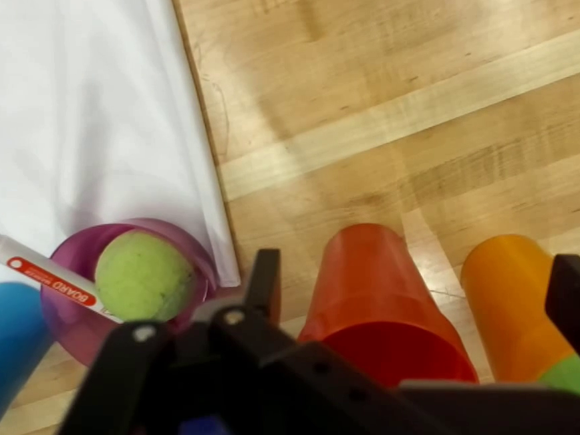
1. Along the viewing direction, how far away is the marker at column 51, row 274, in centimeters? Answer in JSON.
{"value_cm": 31.7}
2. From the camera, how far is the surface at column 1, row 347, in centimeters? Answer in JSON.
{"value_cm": 33.8}
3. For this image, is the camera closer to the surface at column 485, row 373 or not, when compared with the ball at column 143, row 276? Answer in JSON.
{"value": false}
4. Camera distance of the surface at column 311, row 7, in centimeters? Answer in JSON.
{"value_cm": 31.0}
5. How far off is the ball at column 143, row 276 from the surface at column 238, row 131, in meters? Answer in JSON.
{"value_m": 0.114}
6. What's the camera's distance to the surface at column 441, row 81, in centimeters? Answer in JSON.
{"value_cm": 31.4}
